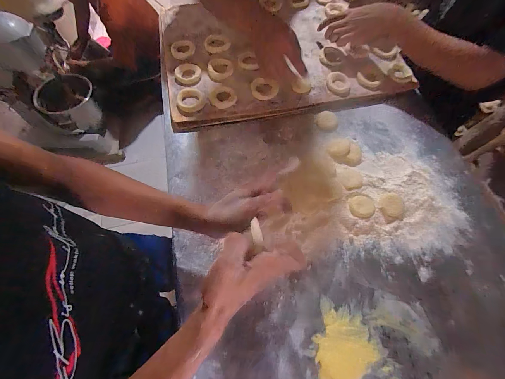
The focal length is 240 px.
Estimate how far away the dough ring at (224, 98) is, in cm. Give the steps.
Opposite edges: (208, 97), (237, 97)
Actual size ≈ 6.6 cm
Size in pixels = 237 - 208 = 29 px
Depth = focal length × actual size / size in pixels = 240 × 6.6 / 29 = 54.6 cm
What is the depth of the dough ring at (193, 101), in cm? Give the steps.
Opposite edges: (176, 100), (205, 100)
Actual size ≈ 6.6 cm
Size in pixels = 205 - 176 = 29 px
Depth = focal length × actual size / size in pixels = 240 × 6.6 / 29 = 54.6 cm
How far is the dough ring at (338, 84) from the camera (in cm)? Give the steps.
Opposite edges: (338, 71), (338, 96)
Actual size ≈ 6.1 cm
Size in pixels = 96 - 71 = 25 px
Depth = focal length × actual size / size in pixels = 240 × 6.1 / 25 = 58.6 cm
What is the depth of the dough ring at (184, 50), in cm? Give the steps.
Opposite edges: (170, 49), (195, 49)
Actual size ≈ 6.4 cm
Size in pixels = 195 - 170 = 25 px
Depth = focal length × actual size / size in pixels = 240 × 6.4 / 25 = 61.4 cm
